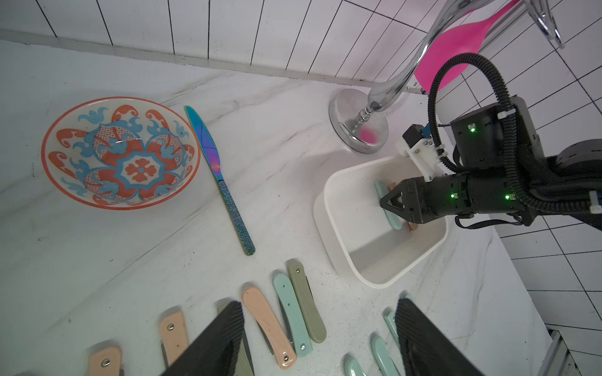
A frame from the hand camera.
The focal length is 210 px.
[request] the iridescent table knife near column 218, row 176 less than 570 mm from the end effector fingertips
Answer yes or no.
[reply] Yes
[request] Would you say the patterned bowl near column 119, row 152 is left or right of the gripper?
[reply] Left
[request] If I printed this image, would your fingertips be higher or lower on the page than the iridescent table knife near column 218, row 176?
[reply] Lower
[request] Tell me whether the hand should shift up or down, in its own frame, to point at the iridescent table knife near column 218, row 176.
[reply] Down
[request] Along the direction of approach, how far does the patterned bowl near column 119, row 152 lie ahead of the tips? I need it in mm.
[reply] 176 mm
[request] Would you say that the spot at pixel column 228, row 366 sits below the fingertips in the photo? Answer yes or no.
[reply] Yes
